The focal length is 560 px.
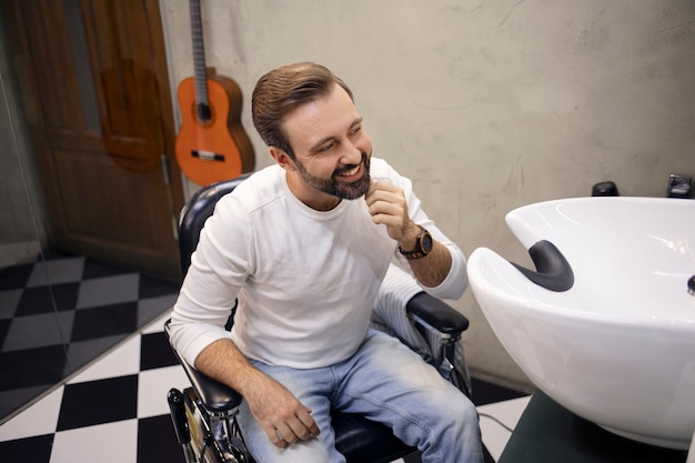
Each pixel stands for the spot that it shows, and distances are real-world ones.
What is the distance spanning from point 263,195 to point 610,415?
0.86 metres

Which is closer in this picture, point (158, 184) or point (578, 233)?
point (578, 233)

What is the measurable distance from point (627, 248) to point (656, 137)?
2.56ft

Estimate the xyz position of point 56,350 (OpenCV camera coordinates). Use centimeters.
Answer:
(-123, 50, 238)

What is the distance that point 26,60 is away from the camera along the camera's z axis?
83.6 inches

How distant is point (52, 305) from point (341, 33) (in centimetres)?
162

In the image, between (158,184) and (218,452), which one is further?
(158,184)

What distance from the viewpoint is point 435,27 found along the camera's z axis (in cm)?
196

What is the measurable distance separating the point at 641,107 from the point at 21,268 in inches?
87.9

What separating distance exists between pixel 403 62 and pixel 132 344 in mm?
1774

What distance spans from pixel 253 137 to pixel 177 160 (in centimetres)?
50

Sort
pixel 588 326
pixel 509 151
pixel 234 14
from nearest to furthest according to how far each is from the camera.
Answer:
pixel 588 326 → pixel 509 151 → pixel 234 14

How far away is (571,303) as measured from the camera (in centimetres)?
100

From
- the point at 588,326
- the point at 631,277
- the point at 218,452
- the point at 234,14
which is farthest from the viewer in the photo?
the point at 234,14

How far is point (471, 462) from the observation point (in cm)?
128

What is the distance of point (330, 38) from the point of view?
2.21m

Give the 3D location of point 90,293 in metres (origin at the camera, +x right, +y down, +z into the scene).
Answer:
(-1.21, 0.29, 2.65)

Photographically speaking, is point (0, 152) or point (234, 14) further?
point (234, 14)

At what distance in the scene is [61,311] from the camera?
2434 millimetres

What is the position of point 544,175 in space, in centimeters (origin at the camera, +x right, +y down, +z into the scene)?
(67, -19, 193)

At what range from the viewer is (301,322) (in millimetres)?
1368

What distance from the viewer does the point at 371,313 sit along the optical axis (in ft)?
5.21

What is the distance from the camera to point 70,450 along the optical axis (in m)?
2.01
